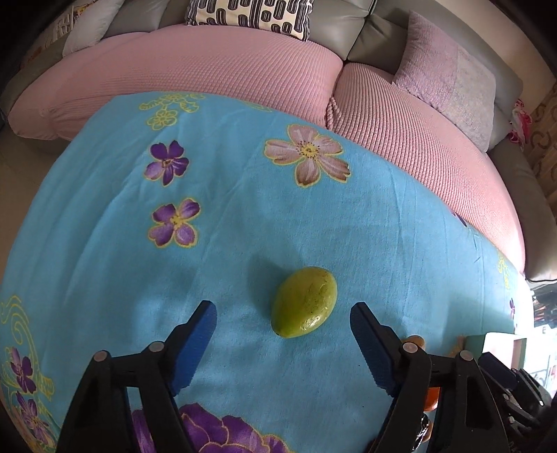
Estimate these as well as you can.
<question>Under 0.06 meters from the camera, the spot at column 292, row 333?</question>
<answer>No.</answer>
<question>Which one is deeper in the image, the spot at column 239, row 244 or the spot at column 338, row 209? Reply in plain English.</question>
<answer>The spot at column 338, row 209, I'd say.</answer>
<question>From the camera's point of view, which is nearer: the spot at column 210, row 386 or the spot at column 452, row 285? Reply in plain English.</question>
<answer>I'd say the spot at column 210, row 386.</answer>
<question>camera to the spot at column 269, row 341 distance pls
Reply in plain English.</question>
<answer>Around 0.137 meters.</answer>
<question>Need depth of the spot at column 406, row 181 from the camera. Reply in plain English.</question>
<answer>That's 0.226 meters.</answer>
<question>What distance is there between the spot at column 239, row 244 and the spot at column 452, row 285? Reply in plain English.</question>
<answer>It's about 0.244 meters.</answer>
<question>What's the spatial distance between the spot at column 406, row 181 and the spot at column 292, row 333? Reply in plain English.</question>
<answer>It comes to 0.225 meters.</answer>
